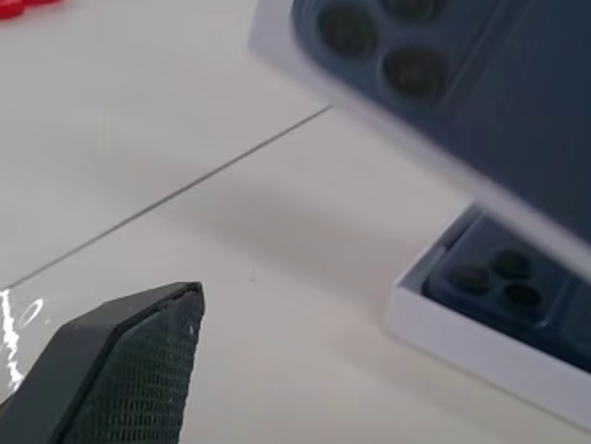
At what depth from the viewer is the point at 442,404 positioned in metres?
0.220

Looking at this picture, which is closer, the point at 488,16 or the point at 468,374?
the point at 488,16

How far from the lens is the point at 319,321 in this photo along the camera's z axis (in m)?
0.247

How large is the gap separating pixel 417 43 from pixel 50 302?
15.6 cm

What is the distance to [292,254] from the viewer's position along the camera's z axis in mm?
276

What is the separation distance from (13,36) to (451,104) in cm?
35.3

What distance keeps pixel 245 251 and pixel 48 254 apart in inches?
2.79

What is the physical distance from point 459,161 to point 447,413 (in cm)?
9.1

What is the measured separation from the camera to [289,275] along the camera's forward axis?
26.6 centimetres

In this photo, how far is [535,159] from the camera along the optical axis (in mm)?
154

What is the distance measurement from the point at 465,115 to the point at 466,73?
10 millimetres

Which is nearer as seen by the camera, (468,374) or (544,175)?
(544,175)

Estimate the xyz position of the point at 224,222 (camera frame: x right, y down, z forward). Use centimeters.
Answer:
(-2.8, 0.0, 29.0)

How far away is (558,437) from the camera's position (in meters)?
0.211

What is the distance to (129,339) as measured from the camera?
7.7cm

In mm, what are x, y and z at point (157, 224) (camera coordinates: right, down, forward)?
(-54, 1, 285)

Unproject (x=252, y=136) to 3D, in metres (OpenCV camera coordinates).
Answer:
(-0.021, -0.042, 0.352)

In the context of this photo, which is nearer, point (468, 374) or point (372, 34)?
point (372, 34)

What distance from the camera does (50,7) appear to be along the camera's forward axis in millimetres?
480

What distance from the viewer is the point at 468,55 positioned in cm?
14.8

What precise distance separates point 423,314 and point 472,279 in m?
0.022
